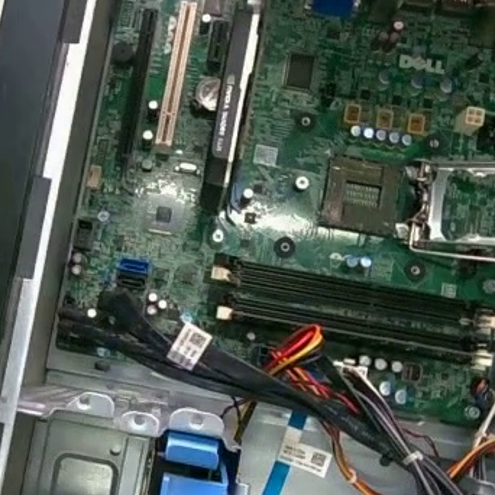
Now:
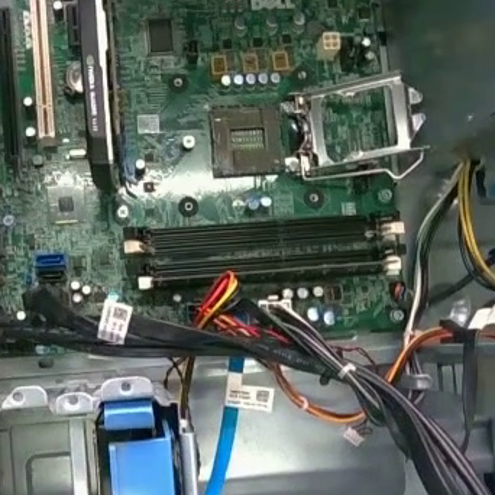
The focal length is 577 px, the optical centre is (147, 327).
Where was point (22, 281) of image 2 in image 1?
[101, 279]
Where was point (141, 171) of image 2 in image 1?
[246, 200]
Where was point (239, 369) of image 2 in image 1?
[300, 426]
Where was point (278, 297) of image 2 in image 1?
[354, 362]
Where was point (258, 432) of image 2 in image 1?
[296, 491]
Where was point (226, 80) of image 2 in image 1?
[356, 130]
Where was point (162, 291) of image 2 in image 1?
[237, 325]
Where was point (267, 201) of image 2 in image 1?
[366, 262]
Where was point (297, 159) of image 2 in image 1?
[408, 227]
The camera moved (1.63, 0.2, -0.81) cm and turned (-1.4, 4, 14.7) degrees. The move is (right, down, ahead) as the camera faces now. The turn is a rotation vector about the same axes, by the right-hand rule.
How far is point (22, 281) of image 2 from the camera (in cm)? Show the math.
Match in image 1: (101, 279)
Lens distortion: small
Corrected for the turn = (101, 279) rotated by (1.4, -4, -14.7) degrees = (48, 283)
Shift in x = 48 − 22 = 26 px
Pixels from centre = 48 − 147 = -99 px
Depth = (focal length × move right − pixels from centre × move ahead) ÷ shift = (577 × 1.63 − (-99) × (-0.81)) ÷ 26 = (940.51 − 80.19) ÷ 26 = 860.32 ÷ 26 = 33.1 cm
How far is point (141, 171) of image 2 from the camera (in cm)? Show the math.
Match in image 1: (246, 200)
Lens distortion: small
Corrected for the turn = (246, 200) rotated by (1.4, -4, -14.7) degrees = (169, 170)
Shift in x = 169 − 141 = 28 px
Pixels from centre = 169 − 147 = 22 px
Depth = (focal length × move right − pixels from centre × move ahead) ÷ shift = (577 × 1.63 − 22 × (-0.81)) ÷ 28 = (940.51 − (-17.82)) ÷ 28 = 958.33 ÷ 28 = 34.2 cm
